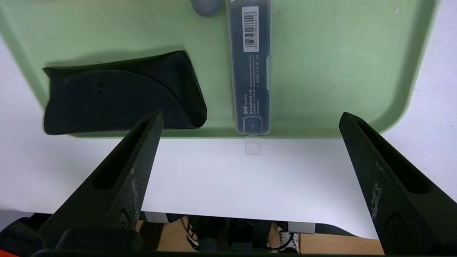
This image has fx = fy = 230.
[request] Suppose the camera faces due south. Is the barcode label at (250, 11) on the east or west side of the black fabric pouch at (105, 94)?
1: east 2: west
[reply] 2: west
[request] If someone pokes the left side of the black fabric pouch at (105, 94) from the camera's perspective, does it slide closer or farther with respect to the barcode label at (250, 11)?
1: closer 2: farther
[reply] 1: closer
